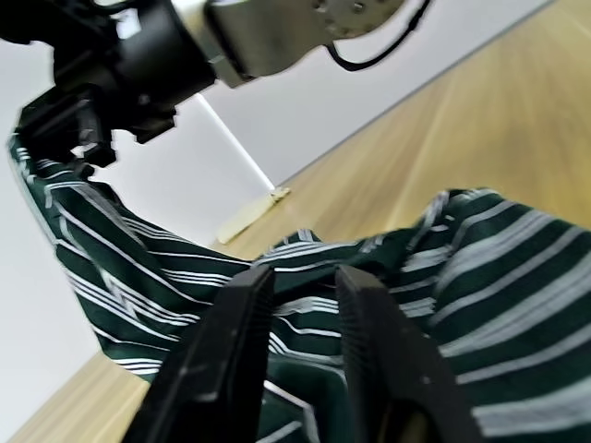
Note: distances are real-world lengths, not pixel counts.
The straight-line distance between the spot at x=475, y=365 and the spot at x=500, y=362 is 0.4 in.
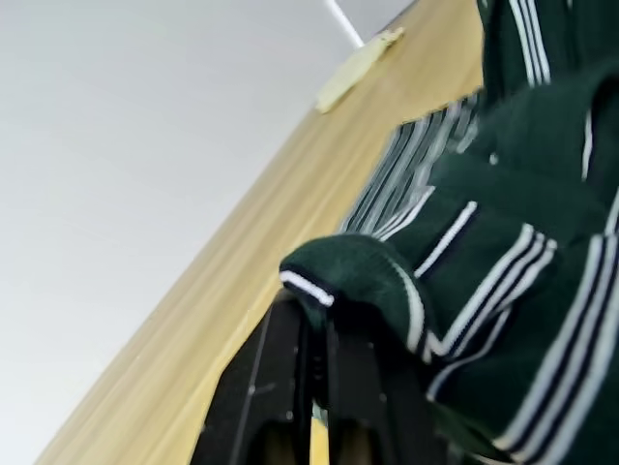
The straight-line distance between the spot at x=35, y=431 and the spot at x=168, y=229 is 17.4 in.
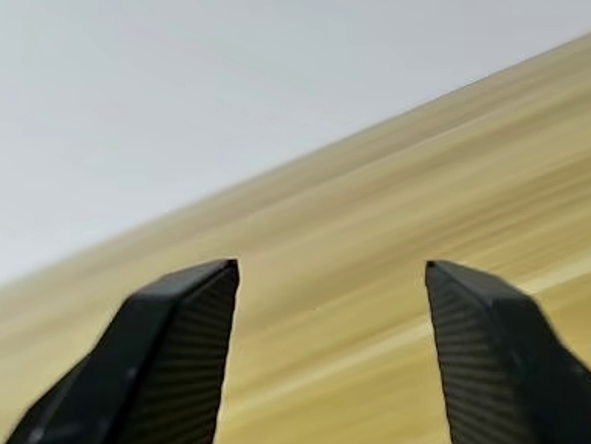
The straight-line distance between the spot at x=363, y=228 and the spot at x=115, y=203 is 13.5 in.
